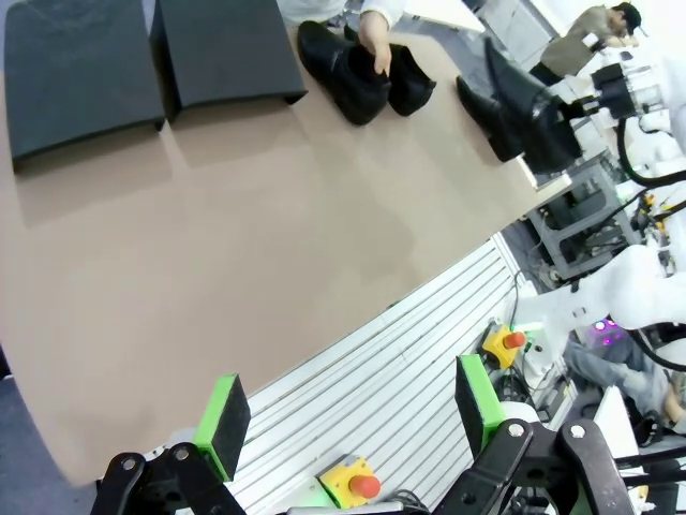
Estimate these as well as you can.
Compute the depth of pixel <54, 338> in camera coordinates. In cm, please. I'd estimate 34.7 cm.
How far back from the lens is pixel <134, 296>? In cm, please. 41.6 cm, roughly.
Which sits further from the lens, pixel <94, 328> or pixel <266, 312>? Pixel <266, 312> is further away.
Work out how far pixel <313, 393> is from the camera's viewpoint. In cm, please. 64.1 cm.
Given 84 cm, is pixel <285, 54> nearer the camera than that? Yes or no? Yes.
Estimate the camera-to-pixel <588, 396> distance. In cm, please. Depth: 234.9 cm.
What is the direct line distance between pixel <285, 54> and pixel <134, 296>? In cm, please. Just about 43.7 cm.
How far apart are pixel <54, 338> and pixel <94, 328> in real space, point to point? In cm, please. That's roughly 5.3 cm.
